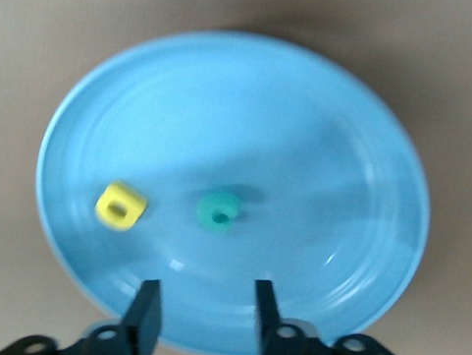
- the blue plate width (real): 19.1cm
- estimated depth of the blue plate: 18.9cm
